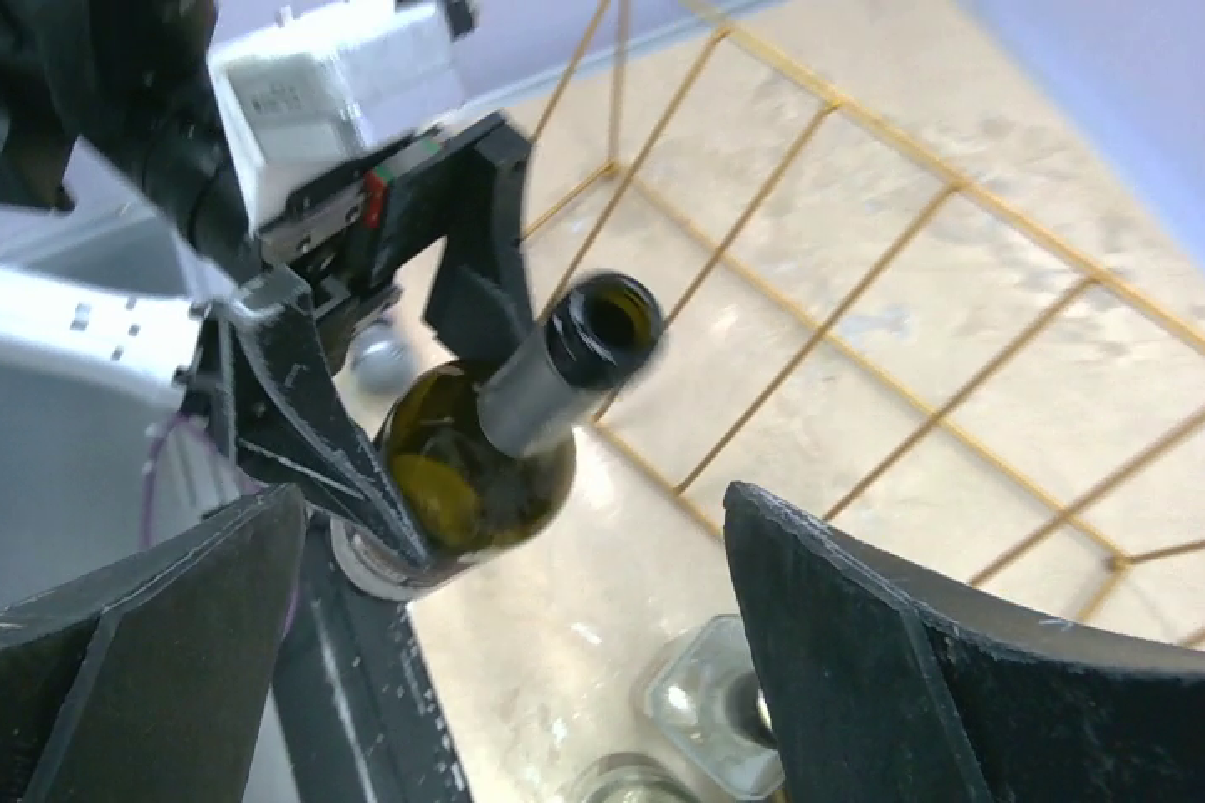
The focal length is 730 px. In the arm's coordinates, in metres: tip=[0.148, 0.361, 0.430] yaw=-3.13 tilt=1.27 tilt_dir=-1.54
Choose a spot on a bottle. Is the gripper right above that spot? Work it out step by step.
Bottle: pixel (594, 347)
Spot straight below the gripper: (561, 703)
Offset right in the picture ≈ 0.021 m
Offset up in the picture ≈ 0.051 m
Picture right, in the arm's axes = (cos(yaw), sin(yaw)) = (cos(-3.13), sin(-3.13)) = (-1.000, -0.012)
Picture up, in the arm's axes = (-sin(yaw), cos(yaw)) = (0.012, -1.000)
Move = offset right · picture right + offset up · picture up = 0.021 · (-1.000, -0.012) + 0.051 · (0.012, -1.000) = (-0.020, -0.051) m
New position = tip + move = (0.148, 0.361) + (-0.020, -0.051) = (0.128, 0.310) m
Length of the move = √((-0.020)² + (-0.051)²) = 0.055 m
Lined up (within 0.02 m)? 0.055 ≥ 0.02, so no
